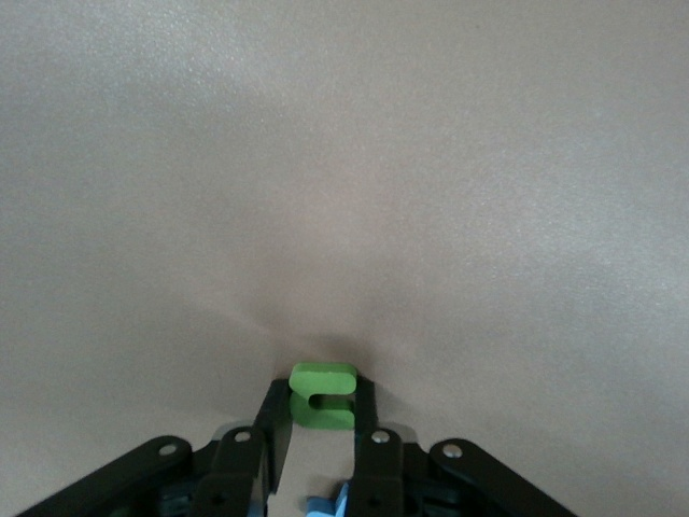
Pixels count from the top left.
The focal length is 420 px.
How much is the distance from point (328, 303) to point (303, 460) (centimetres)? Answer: about 6.4cm
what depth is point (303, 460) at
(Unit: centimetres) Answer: about 16.2cm
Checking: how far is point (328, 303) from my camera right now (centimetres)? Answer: about 15.0cm
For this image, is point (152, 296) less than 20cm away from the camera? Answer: yes
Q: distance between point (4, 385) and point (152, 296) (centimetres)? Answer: about 6.8cm
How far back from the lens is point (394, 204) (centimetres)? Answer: about 14.3cm
